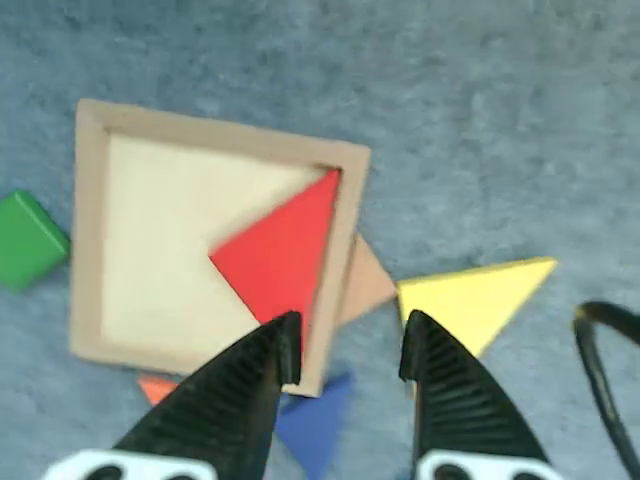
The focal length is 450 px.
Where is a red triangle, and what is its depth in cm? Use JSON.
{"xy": [281, 260], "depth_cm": 19.8}
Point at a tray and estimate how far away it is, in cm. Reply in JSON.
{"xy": [215, 131], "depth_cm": 18.4}
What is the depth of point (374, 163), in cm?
19.4
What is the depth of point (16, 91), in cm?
19.1
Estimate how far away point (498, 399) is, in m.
0.091
